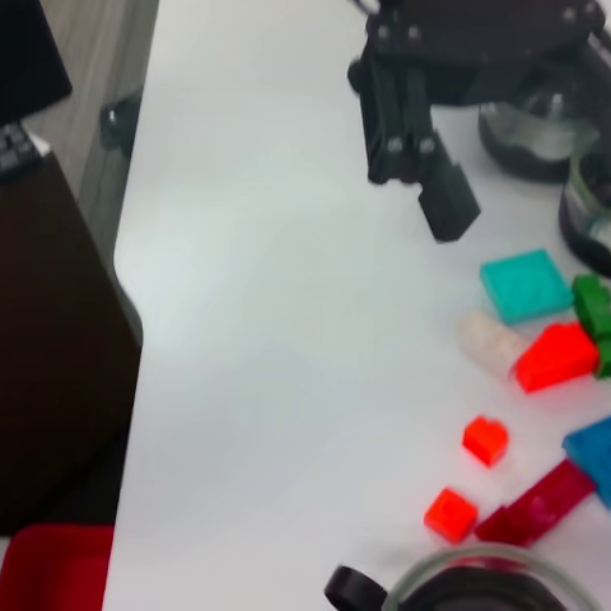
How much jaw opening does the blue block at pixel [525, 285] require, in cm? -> 3.4cm
